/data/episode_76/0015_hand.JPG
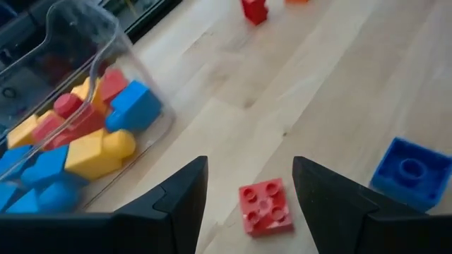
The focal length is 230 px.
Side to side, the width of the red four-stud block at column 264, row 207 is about 1.2 inches.
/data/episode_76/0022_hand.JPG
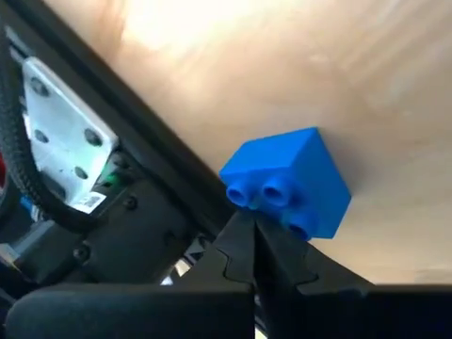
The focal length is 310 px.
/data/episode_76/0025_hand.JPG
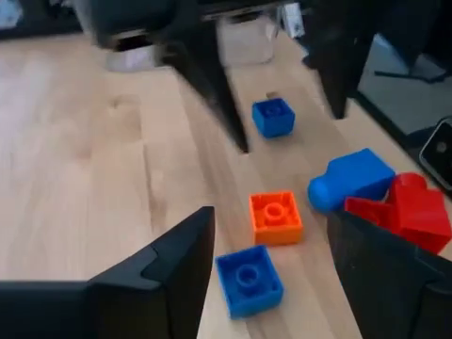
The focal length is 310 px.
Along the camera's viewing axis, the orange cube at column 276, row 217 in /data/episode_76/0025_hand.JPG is 8.5 inches out.
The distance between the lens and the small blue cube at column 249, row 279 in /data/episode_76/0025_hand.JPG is 7.2 inches.
